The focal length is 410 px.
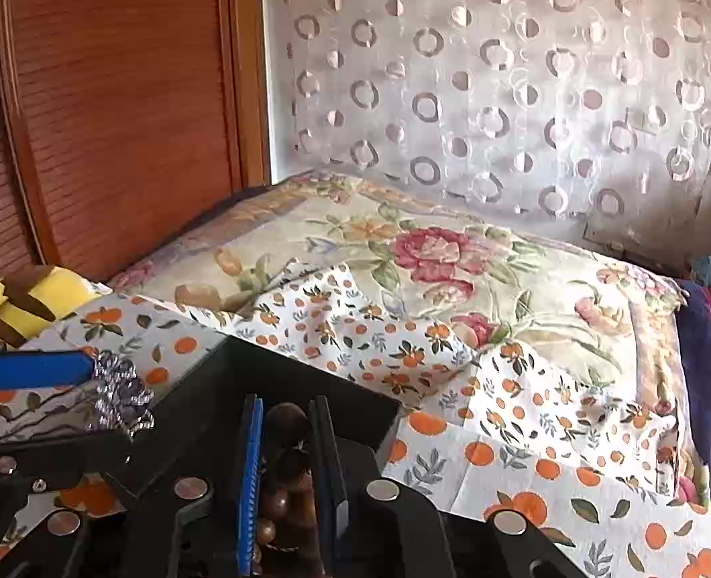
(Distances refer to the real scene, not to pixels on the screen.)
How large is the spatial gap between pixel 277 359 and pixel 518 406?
41.6 centimetres

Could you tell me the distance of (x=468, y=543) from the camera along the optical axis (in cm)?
6.6

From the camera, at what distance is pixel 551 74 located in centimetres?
151.9

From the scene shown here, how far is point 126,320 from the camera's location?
1.206 feet

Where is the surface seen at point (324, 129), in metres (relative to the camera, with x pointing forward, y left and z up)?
(2.118, 0.146, 0.861)

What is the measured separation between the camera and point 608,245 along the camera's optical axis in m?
1.752

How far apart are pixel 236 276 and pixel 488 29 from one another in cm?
159.3

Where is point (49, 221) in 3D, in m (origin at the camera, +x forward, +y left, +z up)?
(0.722, 0.665, 0.161)

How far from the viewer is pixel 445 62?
1698mm

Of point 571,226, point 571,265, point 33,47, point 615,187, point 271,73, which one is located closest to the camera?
point 33,47

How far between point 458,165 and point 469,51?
568 millimetres

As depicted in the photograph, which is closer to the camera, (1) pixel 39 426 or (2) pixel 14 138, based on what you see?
(1) pixel 39 426

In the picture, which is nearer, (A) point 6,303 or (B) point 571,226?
(A) point 6,303

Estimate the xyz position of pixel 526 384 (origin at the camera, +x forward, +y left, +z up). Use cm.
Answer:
(55.8, -25.4, -13.4)

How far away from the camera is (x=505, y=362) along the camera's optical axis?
1.894 feet

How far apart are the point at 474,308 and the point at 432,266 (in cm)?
18.5

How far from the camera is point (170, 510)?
2.44 inches

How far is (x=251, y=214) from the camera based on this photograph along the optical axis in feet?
3.698

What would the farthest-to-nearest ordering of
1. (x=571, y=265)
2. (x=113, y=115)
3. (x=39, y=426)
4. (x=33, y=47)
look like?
(x=571, y=265) > (x=113, y=115) > (x=33, y=47) > (x=39, y=426)

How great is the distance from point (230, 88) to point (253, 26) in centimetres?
101.9

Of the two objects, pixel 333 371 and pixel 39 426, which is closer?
pixel 39 426

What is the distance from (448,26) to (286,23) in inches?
33.78

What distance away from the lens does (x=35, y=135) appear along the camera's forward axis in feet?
2.065
